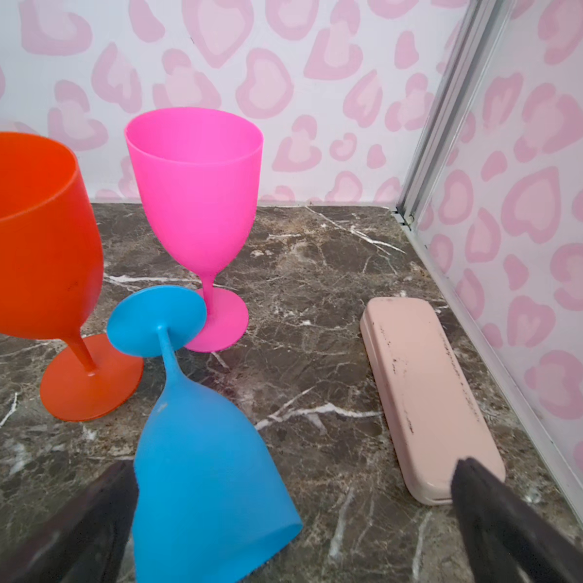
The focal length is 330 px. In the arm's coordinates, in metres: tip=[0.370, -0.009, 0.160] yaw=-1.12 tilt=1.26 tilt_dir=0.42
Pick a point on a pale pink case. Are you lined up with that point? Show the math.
Pale pink case: at (437, 423)
Spot straight below the gripper: (267, 569)
Gap right in the image ~ 0.122 m
Gap up in the image ~ 0.077 m
Image right, in the arm's axes = (cos(yaw), sin(yaw)) = (cos(-1.12), sin(-1.12)) = (0.436, -0.900)
Image up, in the arm's axes = (-sin(yaw), cos(yaw)) = (0.900, 0.436)
Move = gap right * image right + gap up * image up = 0.122 * (0.436, -0.900) + 0.077 * (0.900, 0.436) = (0.122, -0.076) m
New position = tip + move = (0.370, -0.009) + (0.122, -0.076) = (0.492, -0.085) m
Length of the move = sqrt(0.122**2 + (-0.076)**2) = 0.144 m
Lined up (within 0.02 m)? 0.144 >= 0.02, so no
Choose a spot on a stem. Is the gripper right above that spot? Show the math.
Stem: at (90, 363)
Spot straight below the gripper: (267, 569)
Gap right in the image ~ -0.145 m
Gap up in the image ~ 0.117 m
Image right, in the arm's axes = (cos(yaw), sin(yaw)) = (cos(-1.12), sin(-1.12)) = (0.436, -0.900)
Image up, in the arm's axes = (-sin(yaw), cos(yaw)) = (0.900, 0.436)
Move = gap right * image right + gap up * image up = -0.145 * (0.436, -0.900) + 0.117 * (0.900, 0.436) = (0.042, 0.182) m
New position = tip + move = (0.370, -0.009) + (0.042, 0.182) = (0.412, 0.173) m
Length of the move = sqrt(0.042**2 + 0.182**2) = 0.187 m
Lined up (within 0.02 m)? 0.187 >= 0.02, so no
